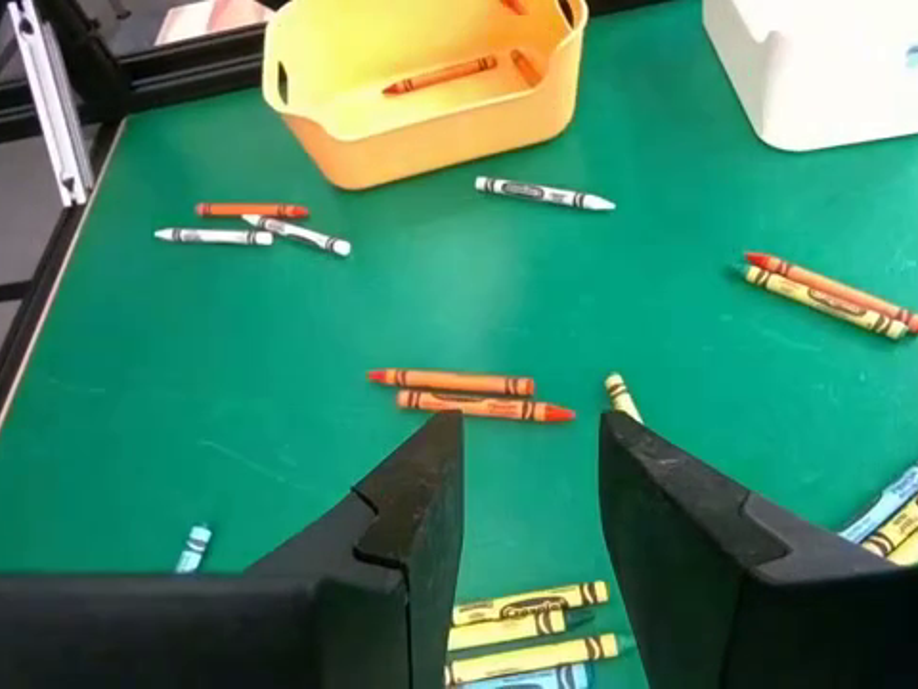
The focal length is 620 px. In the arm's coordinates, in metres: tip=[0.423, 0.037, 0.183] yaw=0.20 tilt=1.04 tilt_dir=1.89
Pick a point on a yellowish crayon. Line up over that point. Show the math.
Yellowish crayon: at (578, 594)
Going straight down, the gripper lands at: (598, 653)
Offset right in the picture: about -0.006 m
Offset up in the picture: about 0.022 m
Picture right, in the arm's axes = (cos(yaw), sin(yaw)) = (cos(0.20), sin(0.20)) = (0.980, 0.199)
Picture up, in the arm's axes = (-sin(yaw), cos(yaw)) = (-0.199, 0.980)
Move = offset right * picture right + offset up * picture up = -0.006 * (0.980, 0.199) + 0.022 * (-0.199, 0.980) = (-0.010, 0.020) m
Goal = tip + move = (0.423, 0.037) + (-0.010, 0.020) = (0.413, 0.057) m
Length of the move = sqrt((-0.010)^2 + 0.020^2) = 0.022 m
Lined up to begin with (within 0.02 m)? 0.022 >= 0.02, so no
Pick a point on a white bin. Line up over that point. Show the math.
White bin: at (855, 69)
Going straight down, the gripper lands at: (598, 653)
Offset right in the picture: about 0.172 m
Offset up in the picture: about 0.269 m
Picture right, in the arm's axes = (cos(yaw), sin(yaw)) = (cos(0.20), sin(0.20)) = (0.980, 0.199)
Picture up, in the arm's axes = (-sin(yaw), cos(yaw)) = (-0.199, 0.980)
Move = offset right * picture right + offset up * picture up = 0.172 * (0.980, 0.199) + 0.269 * (-0.199, 0.980) = (0.115, 0.298) m
Goal = tip + move = (0.423, 0.037) + (0.115, 0.298) = (0.538, 0.335) m
Length of the move = sqrt(0.115^2 + 0.298^2) = 0.319 m
Lined up to begin with (within 0.02 m)? 0.319 >= 0.02, so no
